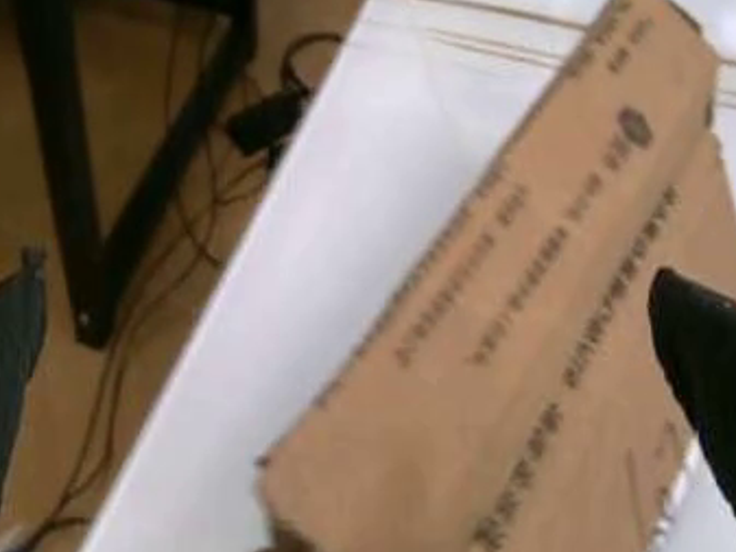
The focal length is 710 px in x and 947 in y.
What's the range from the camera to the crumpled brown cardboard @ (520, 382) (cm)? Roughly is fine.
19
How far off is the spot at pixel (647, 99) from whoever took this picture (cm)? Roughly is fine.
24
How much more distant from the viewpoint is the spot at pixel (468, 151) than the spot at pixel (579, 321) (cm)? Roughly is fine.
13
From where this photo was taken, how far away is the spot at pixel (116, 337) (cm)? Roughly is fine.
121
Which one's further back, the spot at pixel (40, 450) or the spot at pixel (431, 158)?
spot at pixel (40, 450)
quick q: the spot at pixel (494, 219) under 40 cm from the cam? True or false?
true
